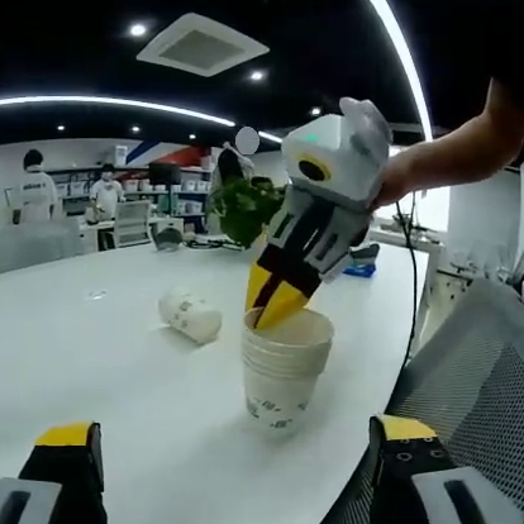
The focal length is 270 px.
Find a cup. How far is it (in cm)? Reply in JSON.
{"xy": [285, 356], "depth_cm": 18.0}
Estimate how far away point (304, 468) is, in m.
0.190
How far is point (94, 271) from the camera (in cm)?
79.2
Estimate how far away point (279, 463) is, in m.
0.198
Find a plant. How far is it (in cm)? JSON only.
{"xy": [246, 204], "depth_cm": 82.4}
